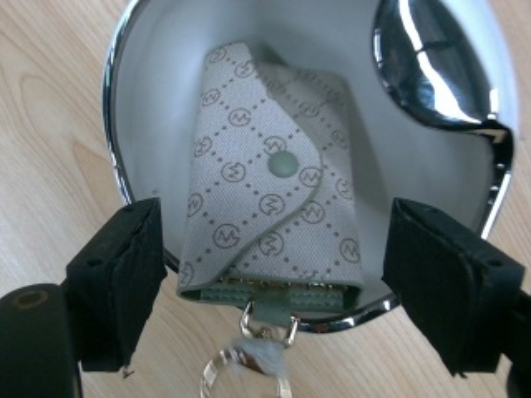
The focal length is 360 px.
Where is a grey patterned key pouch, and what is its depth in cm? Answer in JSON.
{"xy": [271, 249], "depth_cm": 11.3}
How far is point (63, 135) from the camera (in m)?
0.194
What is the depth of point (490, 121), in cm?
8.8
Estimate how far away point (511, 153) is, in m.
0.095
